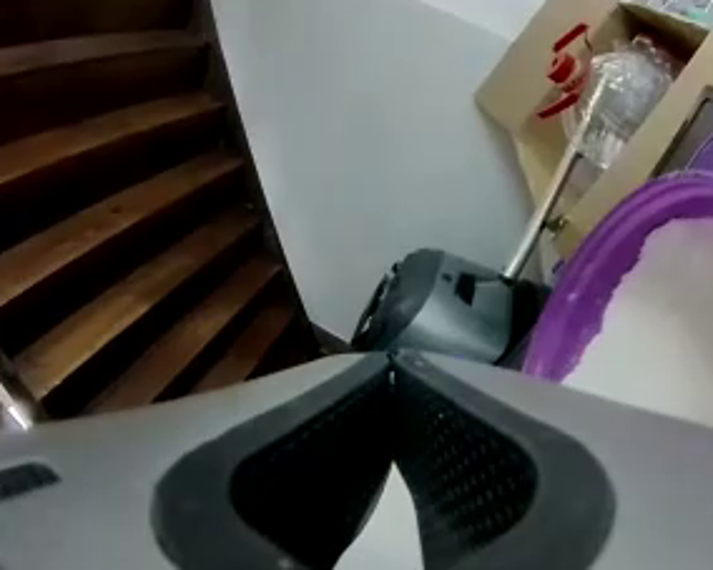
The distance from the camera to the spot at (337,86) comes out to 1.38 m.
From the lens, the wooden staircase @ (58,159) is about 0.94 m away.
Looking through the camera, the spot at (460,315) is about 1.21 m away.
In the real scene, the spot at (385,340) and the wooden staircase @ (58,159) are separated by 1.13 m, point to point.
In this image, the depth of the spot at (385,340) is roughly 1.25 m.
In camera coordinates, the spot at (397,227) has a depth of 1.67 m.
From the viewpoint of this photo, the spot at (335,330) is 2.17 m away.
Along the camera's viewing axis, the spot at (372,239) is 1.75 m out.
